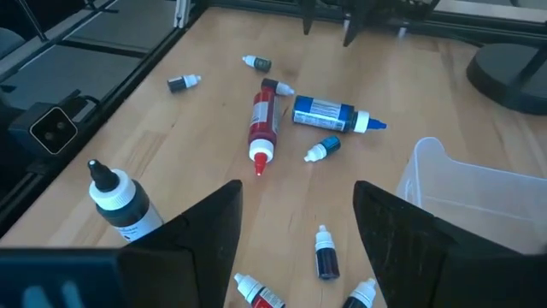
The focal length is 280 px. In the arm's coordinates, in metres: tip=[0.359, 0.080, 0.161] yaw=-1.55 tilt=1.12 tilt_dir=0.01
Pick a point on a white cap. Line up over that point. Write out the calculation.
White cap: pixel (361, 123)
Spot straight below the gripper: below the image
Error right in the image ~ 0.102 m
Error up in the image ~ 0.204 m
Image right, in the arm's axes = (cos(yaw), sin(yaw)) = (cos(-1.55), sin(-1.55)) = (0.021, -1.000)
Image up, in the arm's axes = (-sin(yaw), cos(yaw)) = (1.000, 0.021)
Move = error right * image right + error up * image up = 0.102 * (0.021, -1.000) + 0.204 * (1.000, 0.021) = (0.206, -0.098) m
Goal = tip + move = (0.359, 0.080) + (0.206, -0.098) = (0.565, -0.018) m
Distance to move = sqrt(0.206**2 + (-0.098)**2) = 0.228 m
Lined up before moving (within 0.02 m)? 0.228 >= 0.02, so no
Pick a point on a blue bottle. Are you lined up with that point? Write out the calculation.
Blue bottle: pixel (316, 112)
Spot straight below the gripper: below the image
Error right in the image ~ 0.047 m
Error up in the image ~ 0.217 m
Image right, in the arm's axes = (cos(yaw), sin(yaw)) = (cos(-1.55), sin(-1.55)) = (0.021, -1.000)
Image up, in the arm's axes = (-sin(yaw), cos(yaw)) = (1.000, 0.021)
Move = error right * image right + error up * image up = 0.047 * (0.021, -1.000) + 0.217 * (1.000, 0.021) = (0.218, -0.042) m
Goal = tip + move = (0.359, 0.080) + (0.218, -0.042) = (0.577, 0.038) m
Distance to move = sqrt(0.218**2 + (-0.042)**2) = 0.222 m
Lined up (within 0.02 m)? 0.222 >= 0.02, so no
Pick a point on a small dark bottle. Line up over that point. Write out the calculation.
Small dark bottle: pixel (326, 252)
Spot straight below the gripper: below the image
Error right in the image ~ 0.040 m
Error up in the image ~ 0.046 m
Image right, in the arm's axes = (cos(yaw), sin(yaw)) = (cos(-1.55), sin(-1.55)) = (0.021, -1.000)
Image up, in the arm's axes = (-sin(yaw), cos(yaw)) = (1.000, 0.021)
Move = error right * image right + error up * image up = 0.040 * (0.021, -1.000) + 0.046 * (1.000, 0.021) = (0.047, -0.039) m
Goal = tip + move = (0.359, 0.080) + (0.047, -0.039) = (0.406, 0.041) m
Distance to move = sqrt(0.047**2 + (-0.039)**2) = 0.061 m
Lined up before moving (within 0.02 m)? 0.061 >= 0.02, so no
